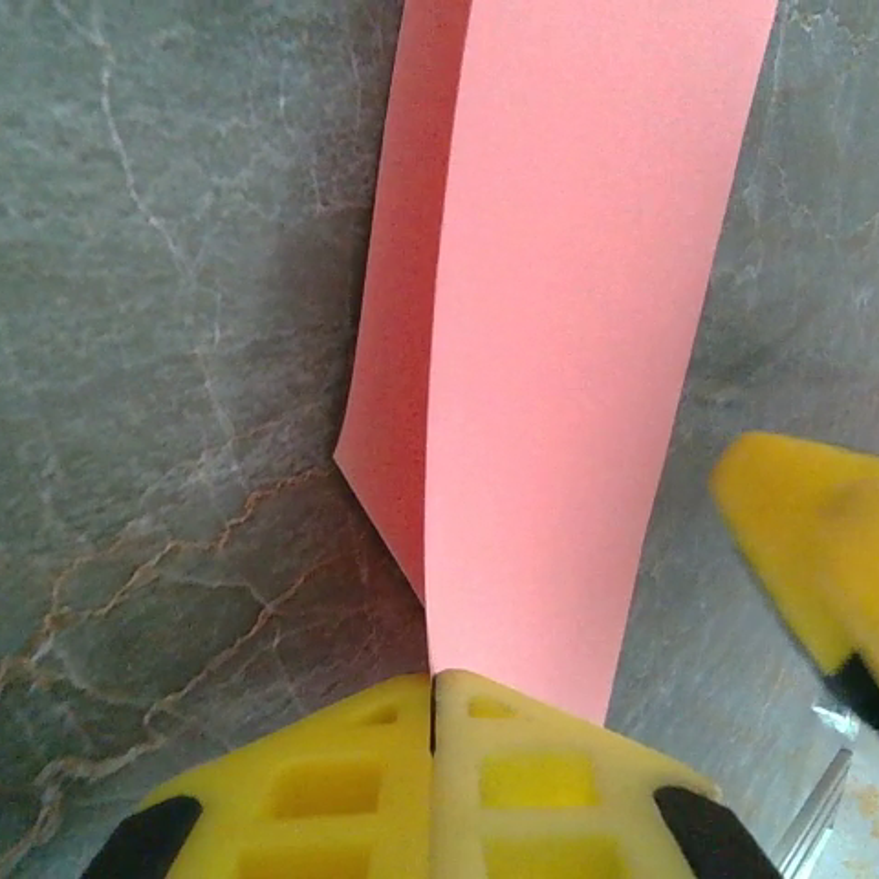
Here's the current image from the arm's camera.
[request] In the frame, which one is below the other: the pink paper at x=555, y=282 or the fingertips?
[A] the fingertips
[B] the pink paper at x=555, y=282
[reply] A
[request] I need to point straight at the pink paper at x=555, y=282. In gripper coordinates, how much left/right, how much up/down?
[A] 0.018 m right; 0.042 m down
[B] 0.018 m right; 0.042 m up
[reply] B
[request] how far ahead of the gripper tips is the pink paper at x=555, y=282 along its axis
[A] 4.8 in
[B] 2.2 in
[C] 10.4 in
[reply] B
